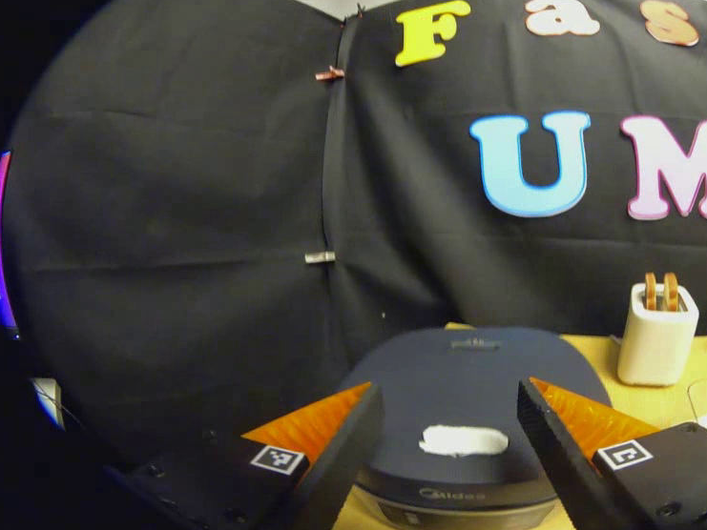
measured depth of the spot at pixel (361,261) = 1037 mm.
the spot at pixel (583,435) vs the spot at pixel (466,148) farther = The spot at pixel (466,148).
direct distance the spot at pixel (583,435)–the spot at pixel (293,372) = 1013 mm.
the spot at pixel (322,196) distance to camera = 1039 mm.
the spot at pixel (293,372) camera distance = 977 mm.
